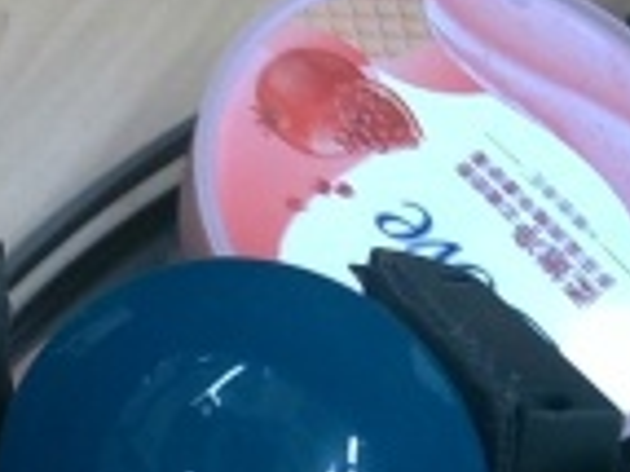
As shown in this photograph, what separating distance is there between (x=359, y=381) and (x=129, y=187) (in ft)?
0.440

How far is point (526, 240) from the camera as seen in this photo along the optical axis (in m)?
0.171

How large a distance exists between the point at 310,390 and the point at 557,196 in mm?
108

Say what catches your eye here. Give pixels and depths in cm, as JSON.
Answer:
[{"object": "round pink strawberry-printed tub", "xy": [491, 187], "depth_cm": 17.4}]

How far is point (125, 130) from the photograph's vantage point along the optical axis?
0.808ft

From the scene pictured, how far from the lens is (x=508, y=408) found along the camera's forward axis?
8.3 cm

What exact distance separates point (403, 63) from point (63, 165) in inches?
3.79

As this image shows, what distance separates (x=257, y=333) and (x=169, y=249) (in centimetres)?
15.1

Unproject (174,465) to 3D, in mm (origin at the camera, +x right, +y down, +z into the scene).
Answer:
(-11, 18, 72)

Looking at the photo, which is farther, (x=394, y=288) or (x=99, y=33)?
(x=99, y=33)

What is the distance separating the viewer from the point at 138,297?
83 millimetres

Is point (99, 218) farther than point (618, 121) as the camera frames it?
Yes

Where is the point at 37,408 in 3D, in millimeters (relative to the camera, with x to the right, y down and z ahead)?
(-23, 14, 77)

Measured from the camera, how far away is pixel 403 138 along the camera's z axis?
0.571ft

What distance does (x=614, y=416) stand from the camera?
0.083 m

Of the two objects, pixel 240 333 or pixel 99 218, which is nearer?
pixel 240 333

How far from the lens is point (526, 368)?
0.088 meters

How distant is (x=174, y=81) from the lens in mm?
257
